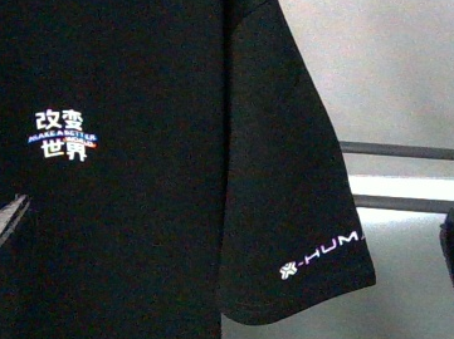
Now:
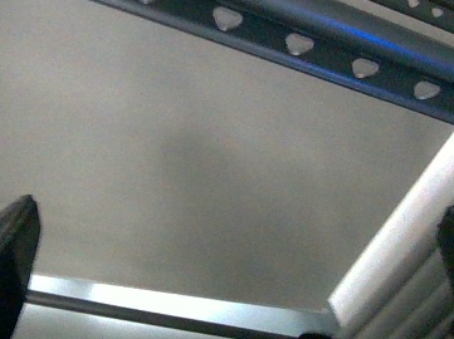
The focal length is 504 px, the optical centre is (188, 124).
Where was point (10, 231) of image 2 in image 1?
on the gripper
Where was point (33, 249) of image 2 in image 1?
on the gripper
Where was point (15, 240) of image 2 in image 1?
on the gripper
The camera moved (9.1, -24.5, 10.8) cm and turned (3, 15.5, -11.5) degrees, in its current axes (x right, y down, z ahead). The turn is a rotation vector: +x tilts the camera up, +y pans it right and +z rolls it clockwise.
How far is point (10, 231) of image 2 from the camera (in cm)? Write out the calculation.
In image 1: it moves with the camera, so can't triangulate
Depth by eye ~ 8.7 cm
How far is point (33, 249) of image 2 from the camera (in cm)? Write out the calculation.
In image 1: it moves with the camera, so can't triangulate
Depth by eye ~ 9.3 cm
